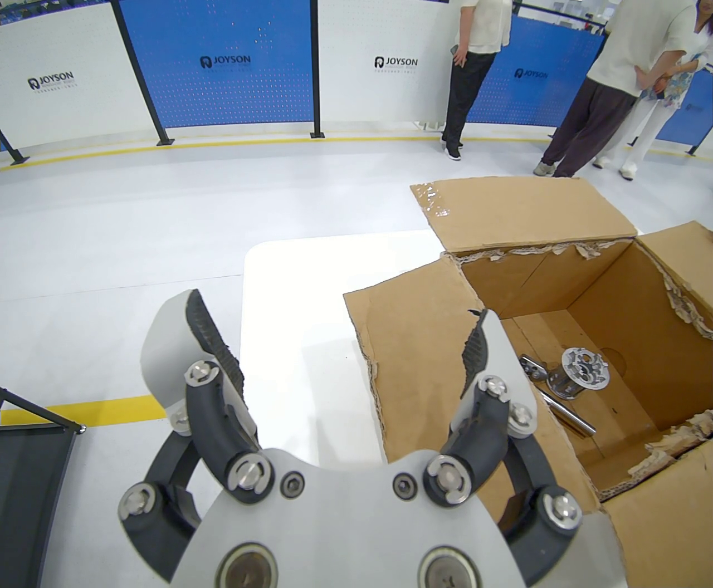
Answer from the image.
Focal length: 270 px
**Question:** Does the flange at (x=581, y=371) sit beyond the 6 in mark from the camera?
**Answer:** yes

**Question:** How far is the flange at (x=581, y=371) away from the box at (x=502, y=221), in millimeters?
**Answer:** around 214 mm

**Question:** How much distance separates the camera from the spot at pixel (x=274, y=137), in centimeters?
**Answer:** around 262.1 cm

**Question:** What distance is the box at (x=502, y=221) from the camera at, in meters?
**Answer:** around 0.318 m

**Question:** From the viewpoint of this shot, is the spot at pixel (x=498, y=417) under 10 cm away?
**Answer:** yes

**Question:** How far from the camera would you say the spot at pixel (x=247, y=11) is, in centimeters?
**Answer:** around 193.2 cm

